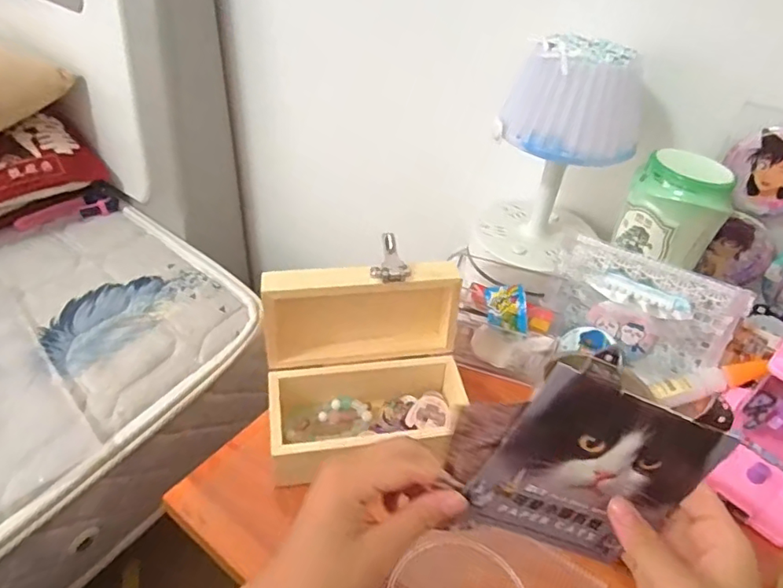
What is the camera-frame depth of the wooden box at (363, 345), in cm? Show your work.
Opposite edges: (304, 268), (304, 484)
Actual size across the line of sight ≈ 16.0 cm
Apparent size = 484 − 268 = 216 px
Focal length ≈ 540 px
Depth = focal length × actual size / apparent size = 540 × 16.0 / 216 = 40.0 cm
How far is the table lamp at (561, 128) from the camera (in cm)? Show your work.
Opposite edges: (592, 37), (533, 295)
Actual size across the line of sight ≈ 23.7 cm
Apparent size = √((592 − 533)² + (295 − 37)²) = 265 px
Depth = focal length × actual size / apparent size = 540 × 23.7 / 265 = 48.3 cm
